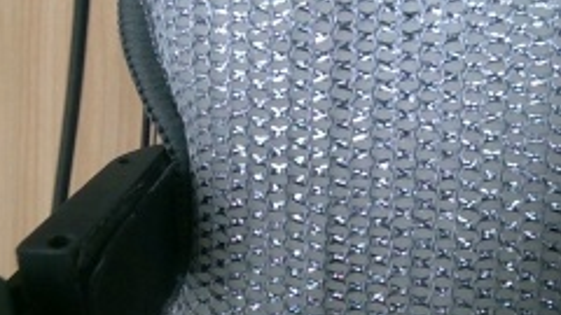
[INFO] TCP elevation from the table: 11 centimetres.
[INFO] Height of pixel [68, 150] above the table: 0 centimetres.
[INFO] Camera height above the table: 22 centimetres.
